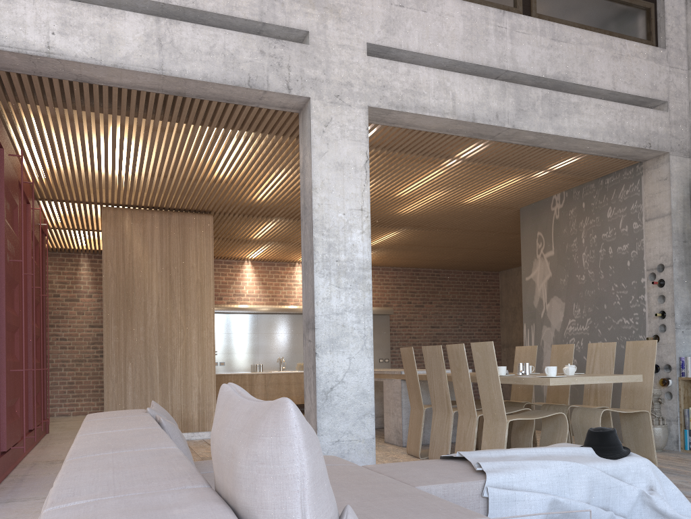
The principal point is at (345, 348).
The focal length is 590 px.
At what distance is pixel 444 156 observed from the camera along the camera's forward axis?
21.2 feet

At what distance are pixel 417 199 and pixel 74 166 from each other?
14.5 feet

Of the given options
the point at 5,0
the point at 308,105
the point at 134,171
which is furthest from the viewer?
the point at 134,171

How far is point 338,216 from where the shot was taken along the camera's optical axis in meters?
5.01

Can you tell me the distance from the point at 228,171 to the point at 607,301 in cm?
482

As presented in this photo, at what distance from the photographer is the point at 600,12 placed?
6297mm

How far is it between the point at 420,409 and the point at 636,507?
10.5 feet

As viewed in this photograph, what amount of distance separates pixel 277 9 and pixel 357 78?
2.77 ft

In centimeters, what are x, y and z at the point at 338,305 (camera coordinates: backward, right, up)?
(-498, -6, 36)

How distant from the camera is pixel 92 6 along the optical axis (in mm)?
4337

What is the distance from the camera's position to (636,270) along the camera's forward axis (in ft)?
22.6

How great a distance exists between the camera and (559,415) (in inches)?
201

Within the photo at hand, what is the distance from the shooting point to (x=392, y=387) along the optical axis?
737 cm

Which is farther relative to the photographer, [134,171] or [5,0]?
[134,171]

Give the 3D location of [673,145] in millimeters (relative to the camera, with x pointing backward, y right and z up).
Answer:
(-6481, 3588, 2222)

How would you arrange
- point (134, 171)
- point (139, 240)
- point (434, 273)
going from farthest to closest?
1. point (434, 273)
2. point (139, 240)
3. point (134, 171)

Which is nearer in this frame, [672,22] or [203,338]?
[672,22]

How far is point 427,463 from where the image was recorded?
3390 millimetres

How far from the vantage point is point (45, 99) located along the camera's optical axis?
5.00 metres

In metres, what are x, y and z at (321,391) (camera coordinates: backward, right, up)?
(-4.91, -0.20, -0.35)

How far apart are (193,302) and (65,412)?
15.5ft

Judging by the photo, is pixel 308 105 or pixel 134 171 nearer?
pixel 308 105

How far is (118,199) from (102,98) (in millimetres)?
2814
